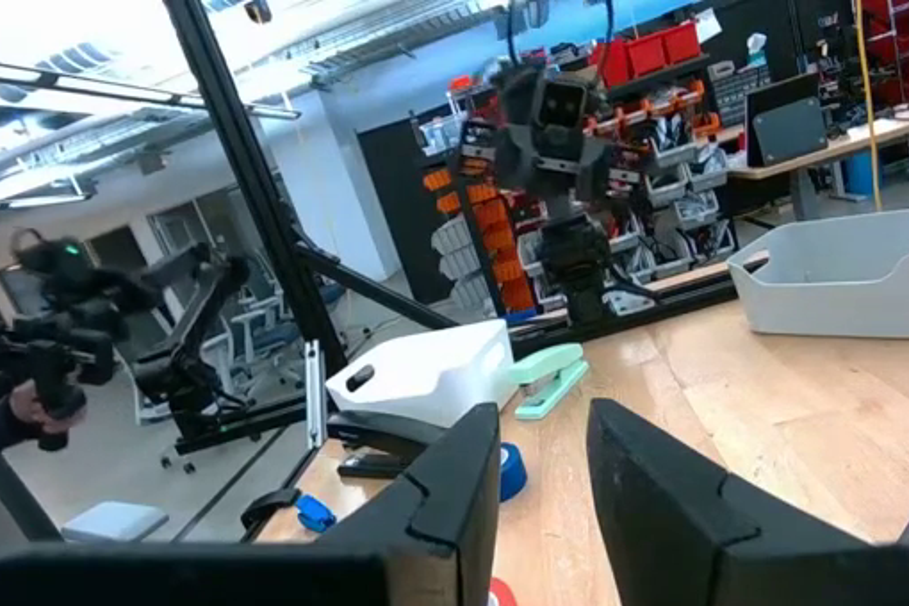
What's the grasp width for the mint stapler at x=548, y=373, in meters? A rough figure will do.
0.06 meters
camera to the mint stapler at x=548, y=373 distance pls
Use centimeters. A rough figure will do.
61 centimeters
